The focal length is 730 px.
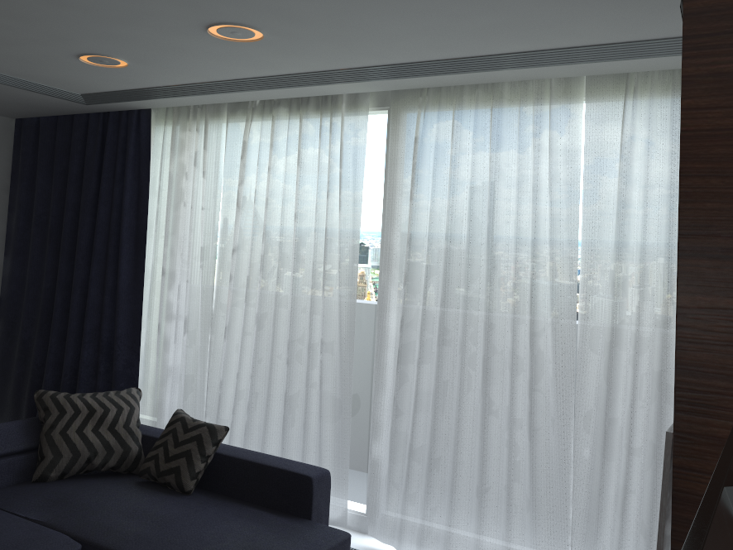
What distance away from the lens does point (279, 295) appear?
4.63m

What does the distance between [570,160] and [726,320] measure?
6.48 ft

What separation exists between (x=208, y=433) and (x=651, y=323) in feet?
7.62

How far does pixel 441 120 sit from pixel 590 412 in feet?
5.59

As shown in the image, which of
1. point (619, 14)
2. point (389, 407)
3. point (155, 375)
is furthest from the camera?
point (155, 375)

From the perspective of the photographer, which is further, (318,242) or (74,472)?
(318,242)

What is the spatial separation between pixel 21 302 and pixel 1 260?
40 cm

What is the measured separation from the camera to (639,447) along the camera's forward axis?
355 centimetres

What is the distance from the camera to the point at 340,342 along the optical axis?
4.40 metres

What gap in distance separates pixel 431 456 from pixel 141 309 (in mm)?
2348

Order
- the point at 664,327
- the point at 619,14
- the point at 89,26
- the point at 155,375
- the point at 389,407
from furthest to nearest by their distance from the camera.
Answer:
the point at 155,375, the point at 389,407, the point at 664,327, the point at 89,26, the point at 619,14

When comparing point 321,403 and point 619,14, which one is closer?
point 619,14

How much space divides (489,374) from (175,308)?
2352mm

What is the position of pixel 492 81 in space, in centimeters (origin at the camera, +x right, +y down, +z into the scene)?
(67, -102, 379)

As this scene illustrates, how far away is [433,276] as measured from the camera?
4065 millimetres

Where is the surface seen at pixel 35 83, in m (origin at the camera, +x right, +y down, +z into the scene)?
(-2.07, -1.19, 4.43)

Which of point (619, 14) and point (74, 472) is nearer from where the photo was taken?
point (619, 14)

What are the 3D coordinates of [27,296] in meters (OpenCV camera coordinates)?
(-2.65, 0.17, 5.72)

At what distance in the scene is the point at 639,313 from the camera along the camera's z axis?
350cm

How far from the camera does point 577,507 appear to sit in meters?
3.68

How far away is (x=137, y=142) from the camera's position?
523cm

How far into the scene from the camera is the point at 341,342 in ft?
14.4

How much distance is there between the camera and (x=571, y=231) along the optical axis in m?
3.66
